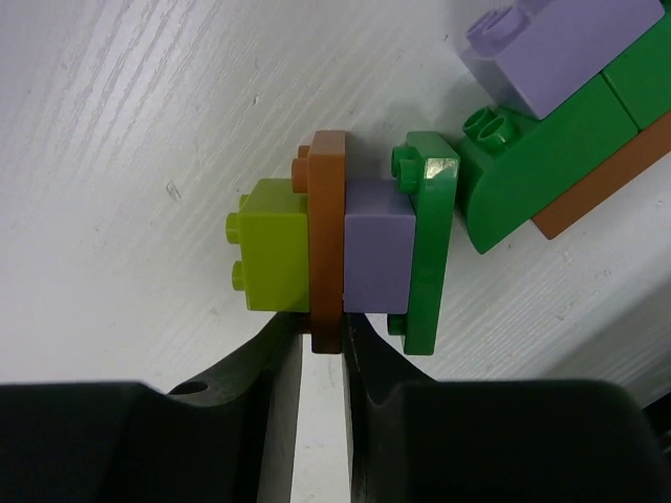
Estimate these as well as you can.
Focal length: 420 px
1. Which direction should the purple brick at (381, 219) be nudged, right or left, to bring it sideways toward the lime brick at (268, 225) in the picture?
left
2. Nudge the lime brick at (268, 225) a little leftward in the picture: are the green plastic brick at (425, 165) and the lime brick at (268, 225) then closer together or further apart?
further apart
